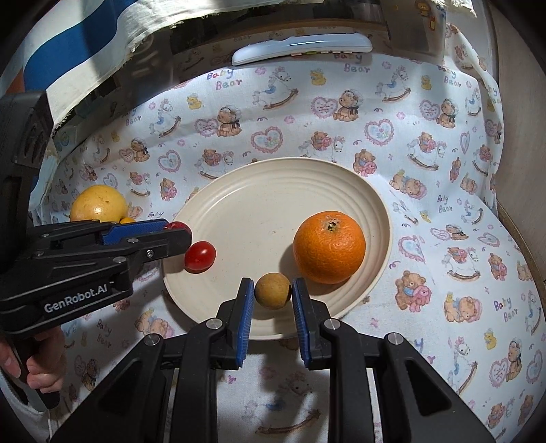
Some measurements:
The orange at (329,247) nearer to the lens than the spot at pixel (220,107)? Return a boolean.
true

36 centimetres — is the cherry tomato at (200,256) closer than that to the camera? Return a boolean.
true

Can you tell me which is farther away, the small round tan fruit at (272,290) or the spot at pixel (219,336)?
the small round tan fruit at (272,290)

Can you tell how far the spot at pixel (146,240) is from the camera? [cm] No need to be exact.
11 centimetres

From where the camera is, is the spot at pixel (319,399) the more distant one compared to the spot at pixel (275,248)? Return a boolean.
false

